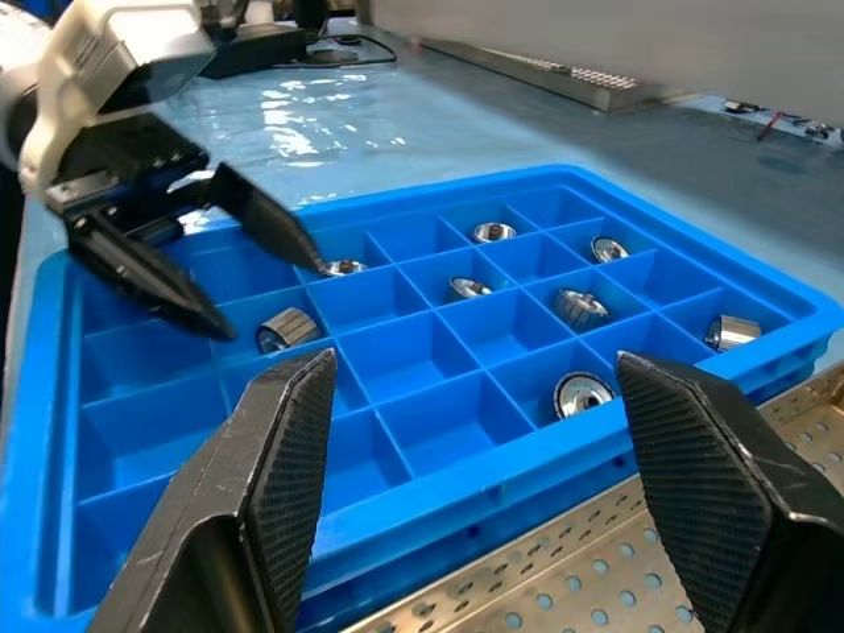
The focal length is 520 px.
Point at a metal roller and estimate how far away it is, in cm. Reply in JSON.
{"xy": [292, 329], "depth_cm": 25.6}
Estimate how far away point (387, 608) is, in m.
0.154
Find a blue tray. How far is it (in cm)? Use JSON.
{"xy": [508, 468], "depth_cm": 17.3}
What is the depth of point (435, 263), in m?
0.316
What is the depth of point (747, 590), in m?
0.064
